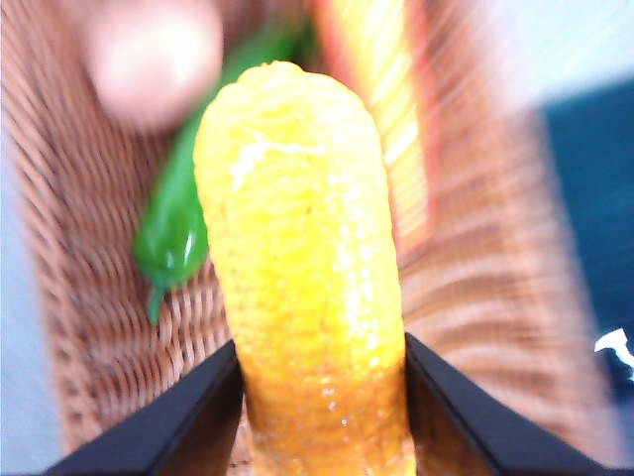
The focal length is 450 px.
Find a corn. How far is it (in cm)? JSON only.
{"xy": [302, 288], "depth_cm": 8.9}
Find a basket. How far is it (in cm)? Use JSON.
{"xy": [79, 298], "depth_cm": 17.4}
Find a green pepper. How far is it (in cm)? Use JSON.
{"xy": [176, 224], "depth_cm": 19.6}
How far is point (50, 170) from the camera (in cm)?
17.3
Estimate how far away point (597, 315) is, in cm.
25.2
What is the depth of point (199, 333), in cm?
22.1
